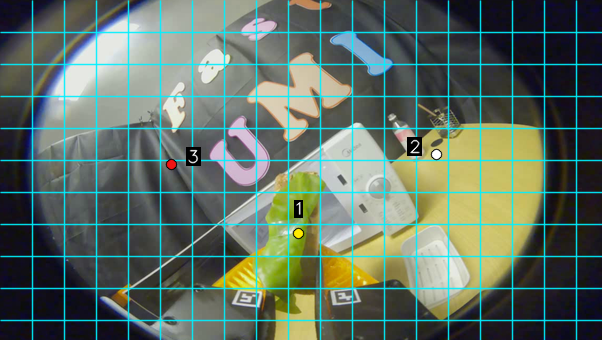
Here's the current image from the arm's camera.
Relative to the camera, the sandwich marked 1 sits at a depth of 9.5cm.
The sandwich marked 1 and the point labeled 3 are 116.5cm apart.
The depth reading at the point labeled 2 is 40.4cm.
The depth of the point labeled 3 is 88.3cm.
